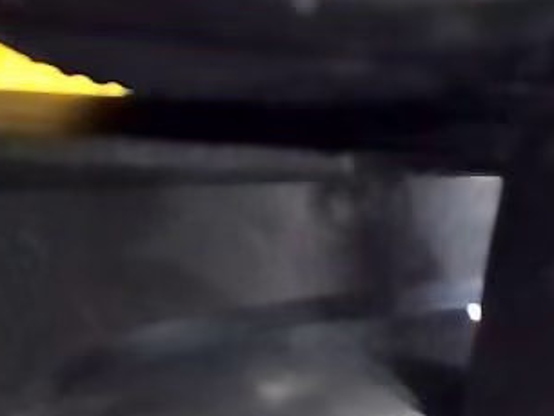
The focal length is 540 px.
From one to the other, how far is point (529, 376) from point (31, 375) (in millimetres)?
65

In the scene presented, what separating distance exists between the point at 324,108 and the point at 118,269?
1.33 inches

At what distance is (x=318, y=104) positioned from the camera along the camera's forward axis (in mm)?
65

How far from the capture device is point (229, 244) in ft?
0.241

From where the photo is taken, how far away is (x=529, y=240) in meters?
0.055

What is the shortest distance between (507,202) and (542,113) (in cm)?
1.1

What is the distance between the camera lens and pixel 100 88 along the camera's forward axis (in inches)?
3.17

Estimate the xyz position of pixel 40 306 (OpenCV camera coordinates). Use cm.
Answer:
(-3.0, 1.3, 7.7)

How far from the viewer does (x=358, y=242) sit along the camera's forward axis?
0.073m

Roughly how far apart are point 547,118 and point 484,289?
22 millimetres

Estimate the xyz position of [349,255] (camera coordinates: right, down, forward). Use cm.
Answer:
(1.0, 0.6, 7.3)

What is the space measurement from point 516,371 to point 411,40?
3.8cm

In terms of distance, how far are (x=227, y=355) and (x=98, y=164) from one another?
30 mm

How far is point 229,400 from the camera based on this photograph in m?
0.079

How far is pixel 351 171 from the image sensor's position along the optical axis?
0.071 m

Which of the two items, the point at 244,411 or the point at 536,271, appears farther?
the point at 244,411

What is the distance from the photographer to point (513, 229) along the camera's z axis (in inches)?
2.26

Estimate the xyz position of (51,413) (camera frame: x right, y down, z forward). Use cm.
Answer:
(-3.0, 2.8, 8.0)

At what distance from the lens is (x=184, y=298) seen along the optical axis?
76 mm
